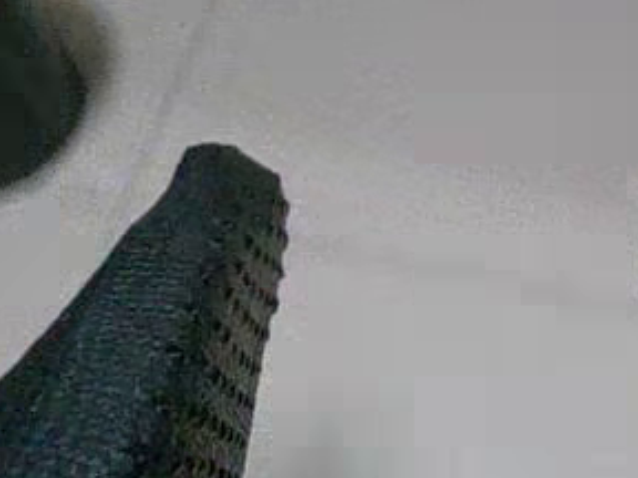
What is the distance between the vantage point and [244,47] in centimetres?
95.7

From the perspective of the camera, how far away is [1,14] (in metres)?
0.832

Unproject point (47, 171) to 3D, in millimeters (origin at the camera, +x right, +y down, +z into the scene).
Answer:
(-274, -72, 948)

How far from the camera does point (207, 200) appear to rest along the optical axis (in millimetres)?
85

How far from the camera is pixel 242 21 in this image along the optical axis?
3.186ft

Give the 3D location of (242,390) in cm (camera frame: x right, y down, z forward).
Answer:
(-0.6, 1.3, 8.2)

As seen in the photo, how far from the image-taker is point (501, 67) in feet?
2.901

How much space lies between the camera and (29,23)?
86.4 cm

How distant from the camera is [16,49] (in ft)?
2.805

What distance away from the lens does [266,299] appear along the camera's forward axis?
0.093 meters

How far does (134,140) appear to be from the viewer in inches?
37.07

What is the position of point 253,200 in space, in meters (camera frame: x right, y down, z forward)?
(-0.006, -0.004, 0.091)
